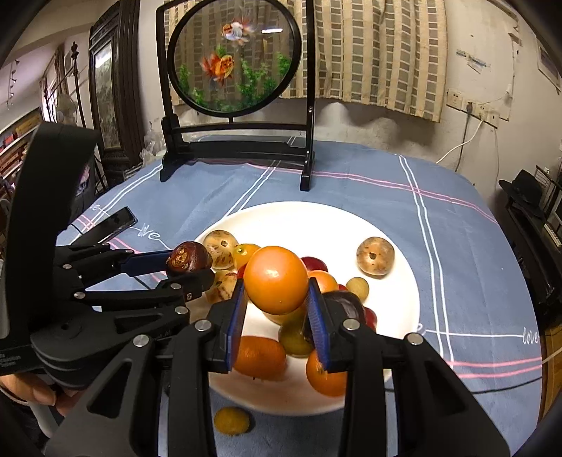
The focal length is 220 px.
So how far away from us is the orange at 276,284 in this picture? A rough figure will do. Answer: Roughly 99 mm.
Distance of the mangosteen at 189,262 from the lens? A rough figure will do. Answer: Roughly 159 mm.
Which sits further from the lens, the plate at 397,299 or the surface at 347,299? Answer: The plate at 397,299.
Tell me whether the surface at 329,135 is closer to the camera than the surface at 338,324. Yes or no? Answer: No.
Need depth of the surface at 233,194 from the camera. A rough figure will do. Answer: Roughly 384 mm.
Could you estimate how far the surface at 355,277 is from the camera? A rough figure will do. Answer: Roughly 211 mm.
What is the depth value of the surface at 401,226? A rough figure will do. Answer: Roughly 290 mm.
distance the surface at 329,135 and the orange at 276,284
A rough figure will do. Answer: Roughly 1040 mm.
